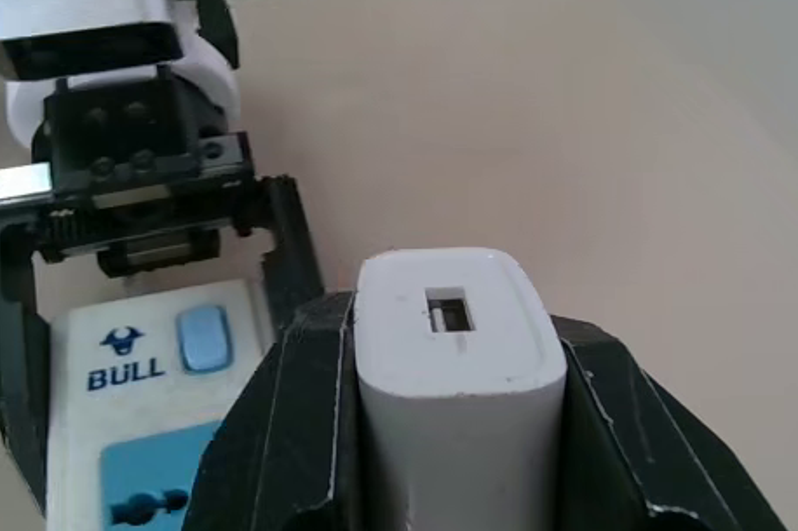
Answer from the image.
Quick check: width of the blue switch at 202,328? 1.3 cm.
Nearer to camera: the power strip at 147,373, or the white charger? The white charger.
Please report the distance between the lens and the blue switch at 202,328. 18.3 cm.
